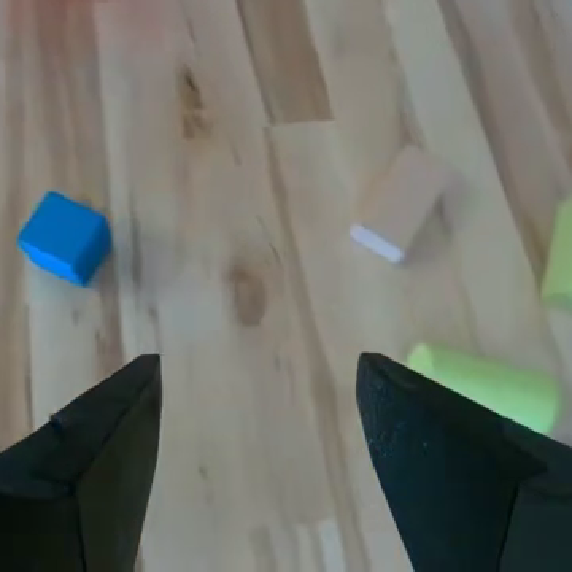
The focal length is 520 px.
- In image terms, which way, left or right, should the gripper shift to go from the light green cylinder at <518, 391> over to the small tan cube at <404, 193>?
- Left.
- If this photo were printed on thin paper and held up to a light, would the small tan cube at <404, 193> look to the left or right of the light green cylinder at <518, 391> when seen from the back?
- Right.
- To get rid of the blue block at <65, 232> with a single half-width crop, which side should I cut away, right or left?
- Left.
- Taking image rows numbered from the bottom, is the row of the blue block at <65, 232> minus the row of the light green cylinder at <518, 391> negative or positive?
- Positive.
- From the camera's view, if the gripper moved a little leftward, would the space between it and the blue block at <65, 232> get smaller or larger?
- Smaller.
